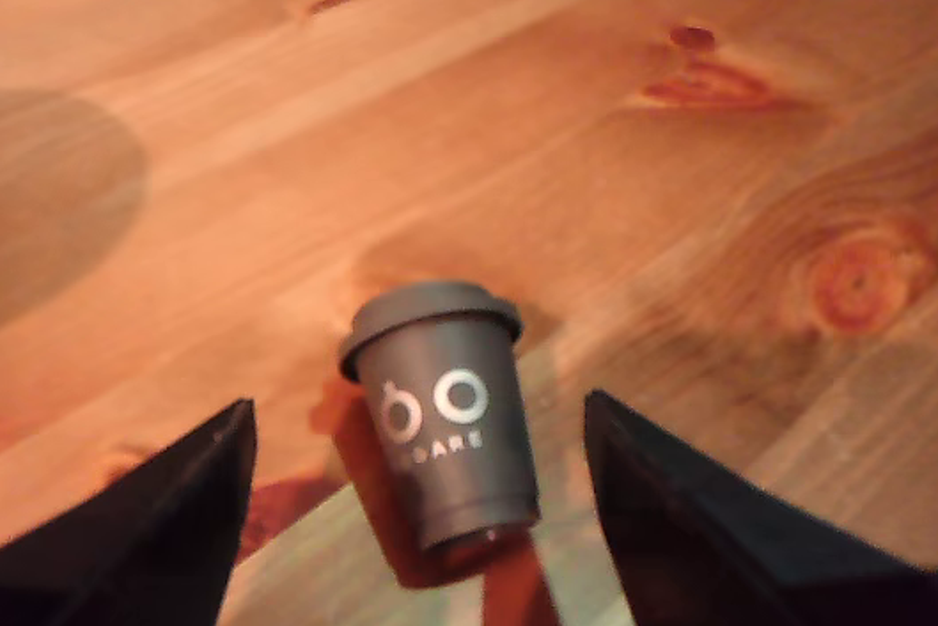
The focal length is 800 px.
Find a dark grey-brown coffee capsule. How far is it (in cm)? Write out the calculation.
Location: (442, 422)
Opposite edges: (381, 447), (521, 389)
Size in pixels = √((521 − 381)² + (447 − 389)²) = 152 px
Physical size ≈ 2.7 cm
Distance from the camera = focal length × physical size ÷ size in pixels = 800 × 2.7 ÷ 152 = 14.2 cm
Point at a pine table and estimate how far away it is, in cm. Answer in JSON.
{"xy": [344, 78], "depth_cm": 24.2}
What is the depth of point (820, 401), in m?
0.17
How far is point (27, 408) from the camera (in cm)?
16.3
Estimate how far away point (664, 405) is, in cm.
17.1
